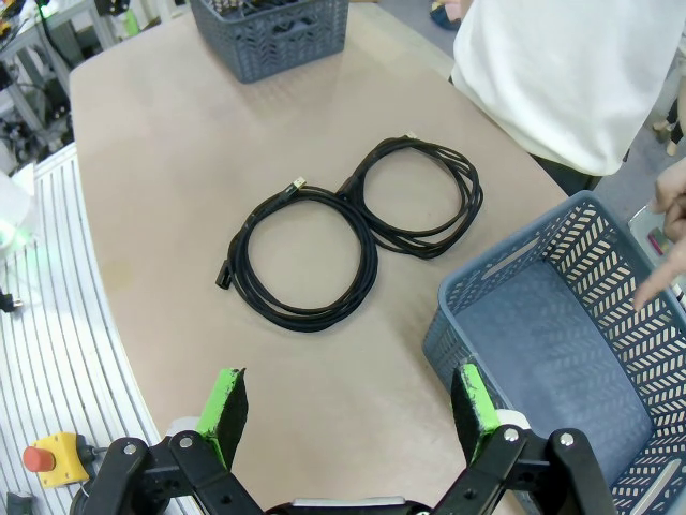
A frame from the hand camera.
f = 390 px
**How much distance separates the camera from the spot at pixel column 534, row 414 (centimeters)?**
35.7 cm.

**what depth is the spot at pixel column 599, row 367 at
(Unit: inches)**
14.8 in.

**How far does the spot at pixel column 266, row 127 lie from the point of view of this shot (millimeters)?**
530 mm.

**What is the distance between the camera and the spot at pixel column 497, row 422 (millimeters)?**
99 mm.

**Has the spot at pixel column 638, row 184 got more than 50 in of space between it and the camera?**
Yes.

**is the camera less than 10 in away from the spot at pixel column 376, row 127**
No.

